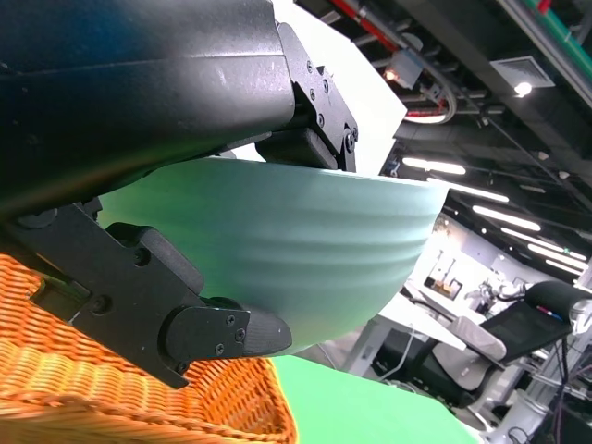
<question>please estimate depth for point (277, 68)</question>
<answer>3.9 inches</answer>
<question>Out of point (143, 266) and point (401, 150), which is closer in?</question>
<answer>point (143, 266)</answer>
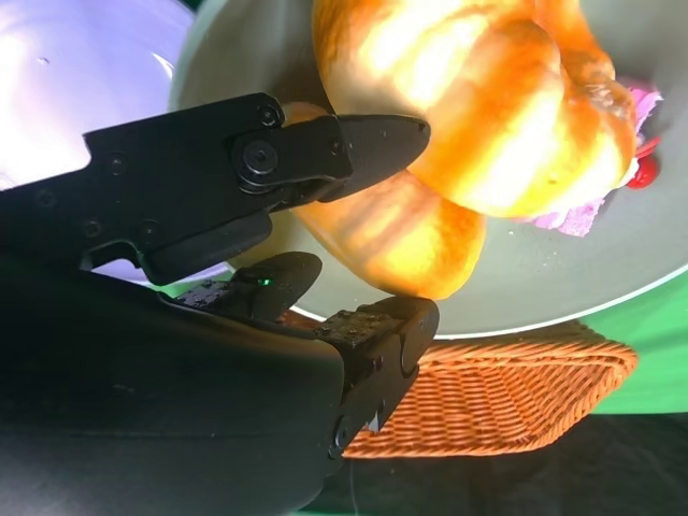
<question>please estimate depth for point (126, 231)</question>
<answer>2.7 inches</answer>
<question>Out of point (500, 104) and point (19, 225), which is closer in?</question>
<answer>point (19, 225)</answer>
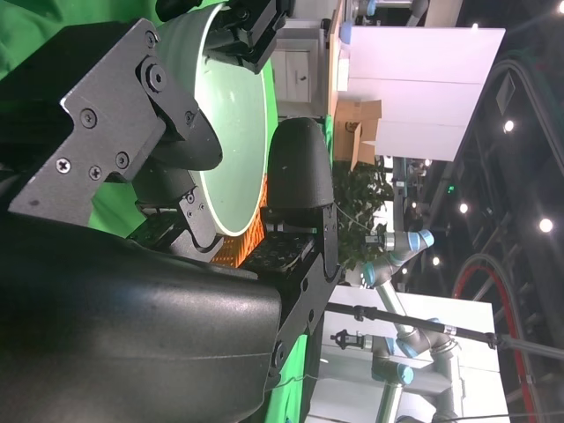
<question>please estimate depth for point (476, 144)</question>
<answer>187.1 inches</answer>
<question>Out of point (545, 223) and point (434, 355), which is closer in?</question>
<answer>point (434, 355)</answer>
